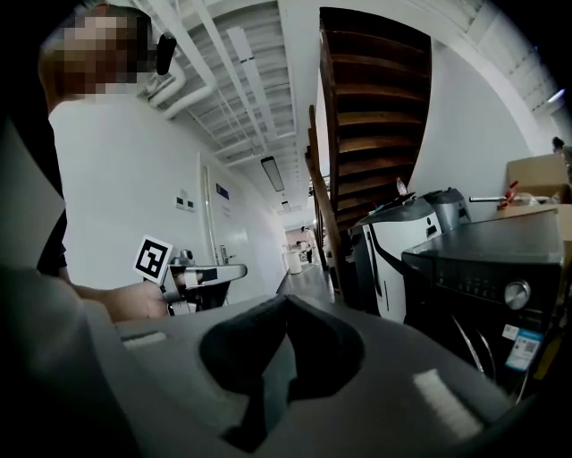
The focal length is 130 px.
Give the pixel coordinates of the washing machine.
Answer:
(487, 269)

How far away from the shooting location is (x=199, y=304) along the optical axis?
21.2 cm

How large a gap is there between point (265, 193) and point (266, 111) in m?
2.409

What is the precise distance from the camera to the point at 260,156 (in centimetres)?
217.7

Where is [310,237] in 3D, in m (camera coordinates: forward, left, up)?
(3.595, -0.675, -0.243)

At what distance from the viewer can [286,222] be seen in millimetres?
3885

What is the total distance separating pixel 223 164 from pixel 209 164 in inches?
18.76

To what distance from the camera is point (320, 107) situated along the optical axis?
119.3cm

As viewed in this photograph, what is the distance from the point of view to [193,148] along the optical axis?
112.8cm

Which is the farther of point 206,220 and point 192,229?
point 206,220

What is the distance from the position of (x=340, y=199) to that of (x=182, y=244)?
1.938 metres

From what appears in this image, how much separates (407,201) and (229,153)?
202.0cm

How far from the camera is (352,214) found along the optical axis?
2.067 meters

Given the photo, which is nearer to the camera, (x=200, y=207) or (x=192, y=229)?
(x=192, y=229)

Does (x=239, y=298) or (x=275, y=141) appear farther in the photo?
(x=275, y=141)

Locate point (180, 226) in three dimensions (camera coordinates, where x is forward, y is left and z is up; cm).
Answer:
(86.7, 78.5, 1.3)

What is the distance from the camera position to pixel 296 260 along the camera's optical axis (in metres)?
3.749

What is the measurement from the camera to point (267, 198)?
371.5 cm
